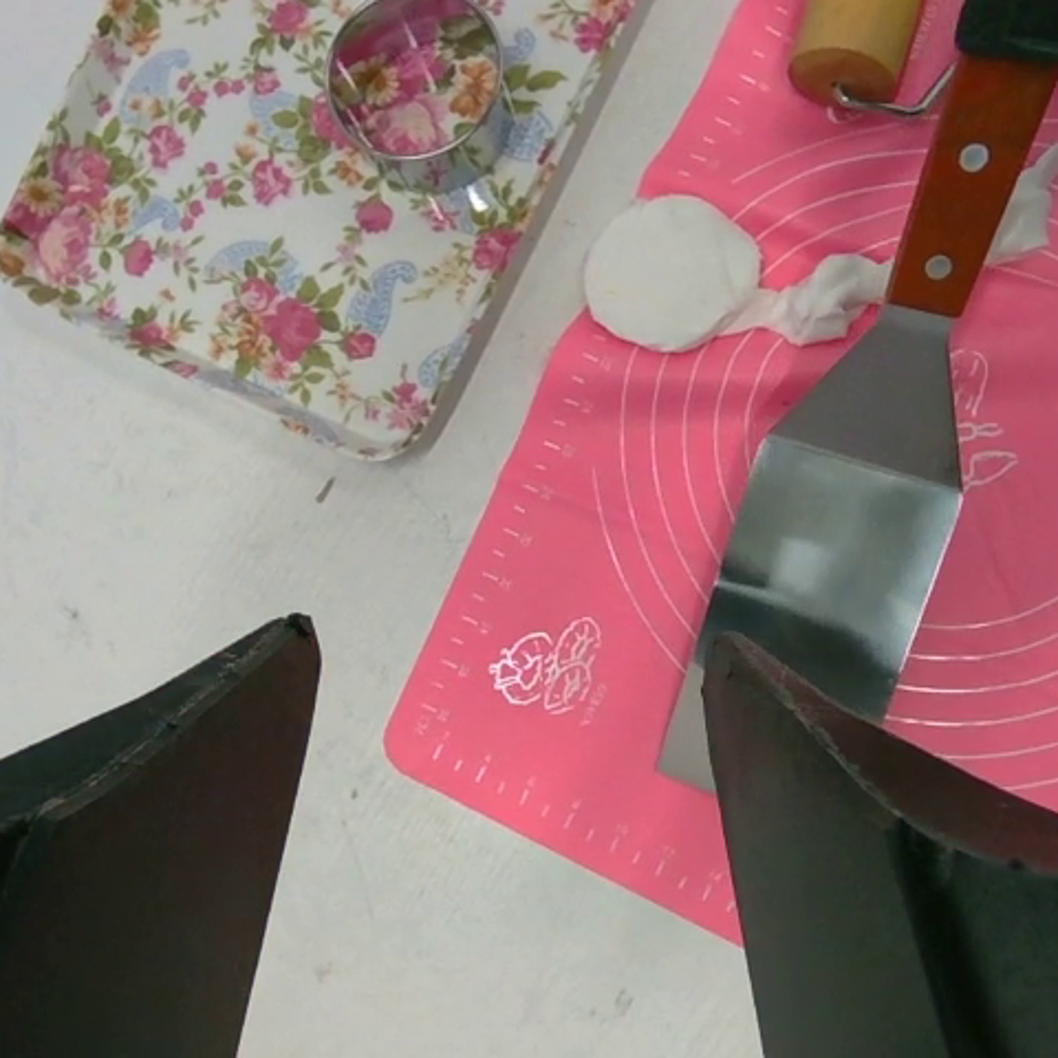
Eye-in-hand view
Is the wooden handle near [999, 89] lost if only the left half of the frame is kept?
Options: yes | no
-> yes
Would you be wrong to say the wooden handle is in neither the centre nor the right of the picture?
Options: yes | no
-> yes
